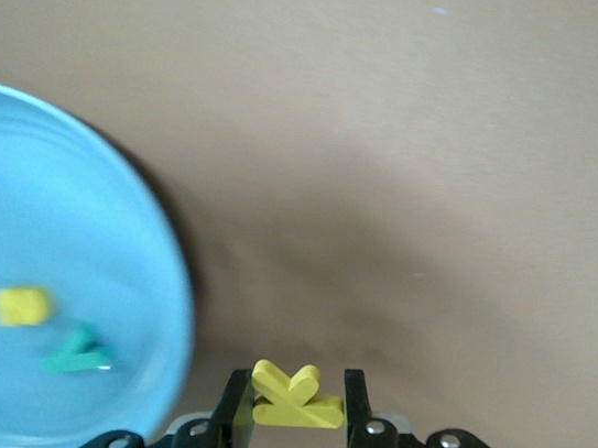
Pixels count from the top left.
1. Looking at this photo, what's the depth of the surface at (579,313)?
0.194 metres.
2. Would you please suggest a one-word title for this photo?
Grasping
3. How far into the scene is the surface at (475,133), counting from the camera?
0.187 metres.
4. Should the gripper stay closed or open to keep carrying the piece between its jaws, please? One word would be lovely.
Closed
5. How far away from the viewer does the blue plate @ (67,183) sit?
0.210 metres.
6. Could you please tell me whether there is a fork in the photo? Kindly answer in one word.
No
7. Let me know the depth of the surface at (203,296).
0.217 metres.
